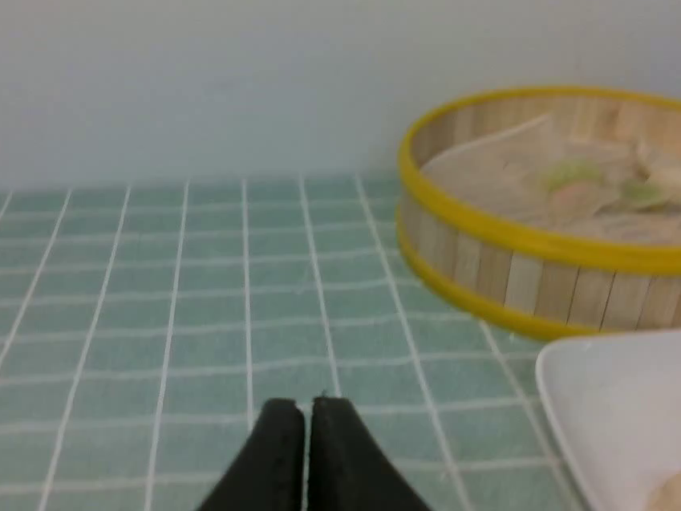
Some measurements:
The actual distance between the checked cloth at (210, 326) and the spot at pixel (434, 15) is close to 301 mm.
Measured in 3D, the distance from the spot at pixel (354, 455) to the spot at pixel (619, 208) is 457 mm.
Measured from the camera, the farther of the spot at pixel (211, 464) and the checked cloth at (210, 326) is the checked cloth at (210, 326).
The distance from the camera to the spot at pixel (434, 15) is 565 mm.
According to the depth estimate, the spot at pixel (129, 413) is 372 mm from the camera.
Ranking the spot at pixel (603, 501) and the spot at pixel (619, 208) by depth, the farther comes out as the spot at pixel (619, 208).
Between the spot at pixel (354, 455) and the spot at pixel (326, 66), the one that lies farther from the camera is the spot at pixel (326, 66).
